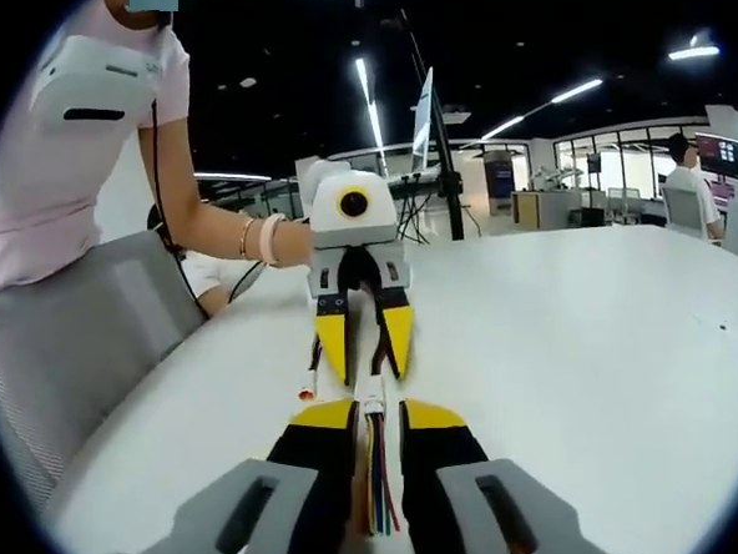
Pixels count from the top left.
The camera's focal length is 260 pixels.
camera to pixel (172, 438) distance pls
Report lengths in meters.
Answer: About 0.117 m.
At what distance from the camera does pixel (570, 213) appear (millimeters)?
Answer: About 3712 mm.
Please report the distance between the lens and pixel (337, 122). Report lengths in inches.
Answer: About 162.7 in.
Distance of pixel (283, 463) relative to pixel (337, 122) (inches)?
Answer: About 196.2 in.
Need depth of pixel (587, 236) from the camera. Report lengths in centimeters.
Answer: About 44.4 cm.
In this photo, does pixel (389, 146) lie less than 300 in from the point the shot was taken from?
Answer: Yes.
